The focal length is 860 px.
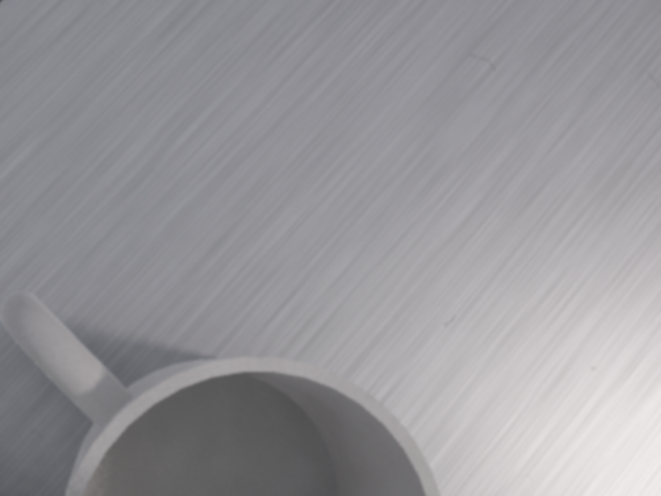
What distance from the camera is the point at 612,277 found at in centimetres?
28.9

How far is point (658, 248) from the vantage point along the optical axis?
0.967ft

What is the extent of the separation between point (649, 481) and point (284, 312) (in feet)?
0.42

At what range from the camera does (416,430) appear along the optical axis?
265mm

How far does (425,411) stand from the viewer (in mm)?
266

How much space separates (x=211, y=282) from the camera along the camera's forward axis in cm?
25.4

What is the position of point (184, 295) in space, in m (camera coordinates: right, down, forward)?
(-0.043, 0.014, 0.252)

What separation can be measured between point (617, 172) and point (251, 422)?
0.15m

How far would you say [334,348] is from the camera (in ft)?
0.86

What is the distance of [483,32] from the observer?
28.9 centimetres

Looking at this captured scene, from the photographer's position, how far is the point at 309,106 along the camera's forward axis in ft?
0.89

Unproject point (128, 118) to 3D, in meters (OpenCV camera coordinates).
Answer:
(-0.061, -0.039, 0.255)

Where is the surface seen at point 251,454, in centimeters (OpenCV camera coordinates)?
(-2.3, 6.0, 24.7)

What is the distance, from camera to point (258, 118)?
26.5cm
